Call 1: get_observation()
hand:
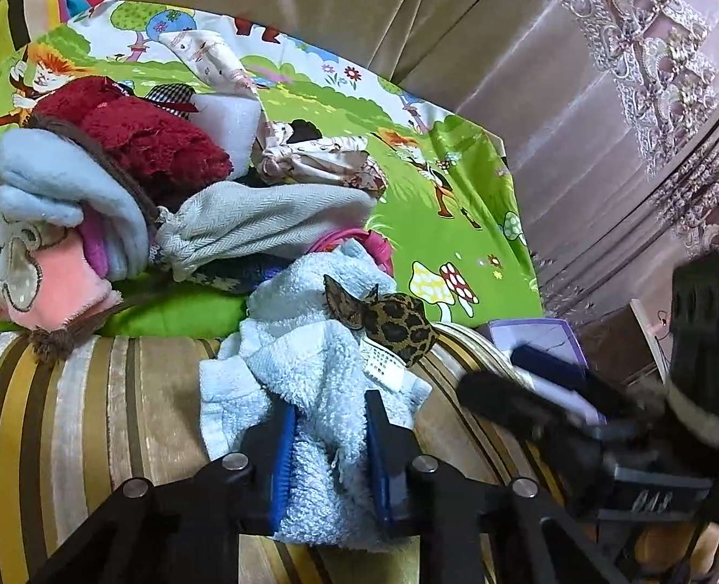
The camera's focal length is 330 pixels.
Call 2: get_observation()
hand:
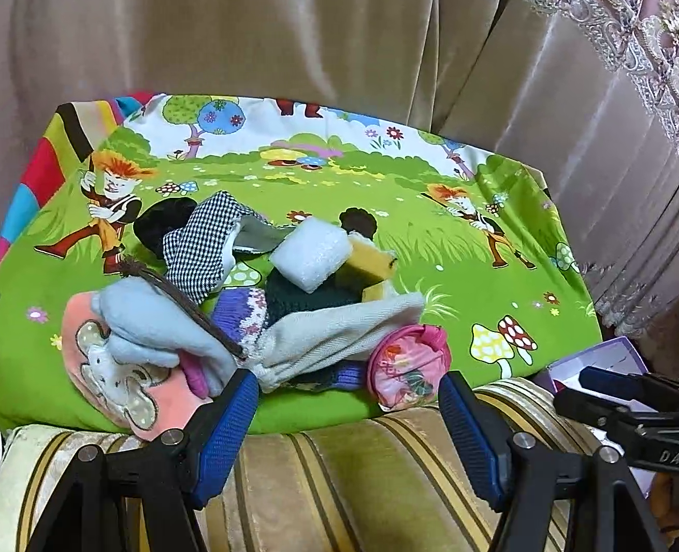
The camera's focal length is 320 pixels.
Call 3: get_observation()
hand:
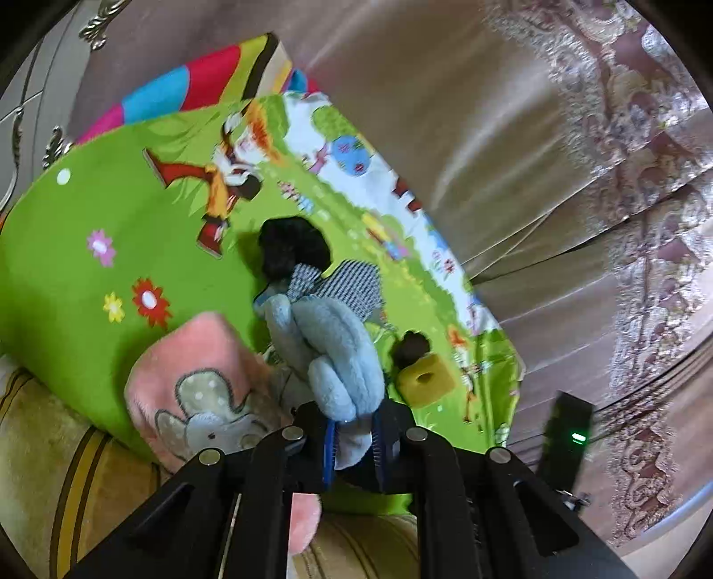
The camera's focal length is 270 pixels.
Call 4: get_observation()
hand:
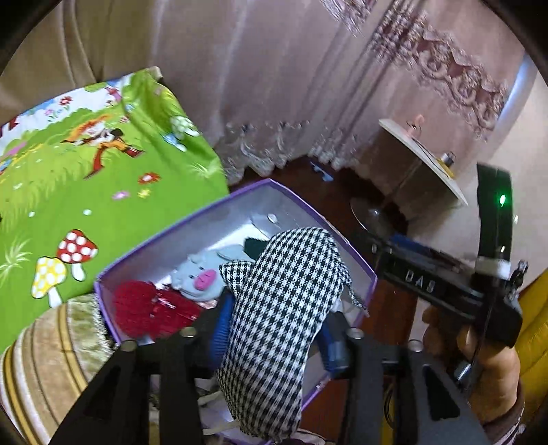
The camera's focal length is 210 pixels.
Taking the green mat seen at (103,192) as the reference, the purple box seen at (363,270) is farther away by 83 mm.
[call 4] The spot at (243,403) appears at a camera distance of 75 mm.
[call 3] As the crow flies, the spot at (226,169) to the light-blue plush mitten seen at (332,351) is 265 mm.
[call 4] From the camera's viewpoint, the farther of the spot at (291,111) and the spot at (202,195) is the spot at (291,111).
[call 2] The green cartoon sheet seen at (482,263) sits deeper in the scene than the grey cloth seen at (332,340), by 246 mm.
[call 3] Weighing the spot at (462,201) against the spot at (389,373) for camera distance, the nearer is the spot at (389,373).
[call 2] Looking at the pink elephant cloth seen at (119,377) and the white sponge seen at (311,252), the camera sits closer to the pink elephant cloth.
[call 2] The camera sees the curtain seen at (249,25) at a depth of 435 mm.
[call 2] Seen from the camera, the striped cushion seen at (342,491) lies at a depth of 135 mm.
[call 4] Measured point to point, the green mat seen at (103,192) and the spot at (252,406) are 311 mm apart.
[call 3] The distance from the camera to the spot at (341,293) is 207 mm.
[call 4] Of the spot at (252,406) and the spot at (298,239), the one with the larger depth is the spot at (298,239).
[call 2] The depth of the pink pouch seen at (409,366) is 227 mm.
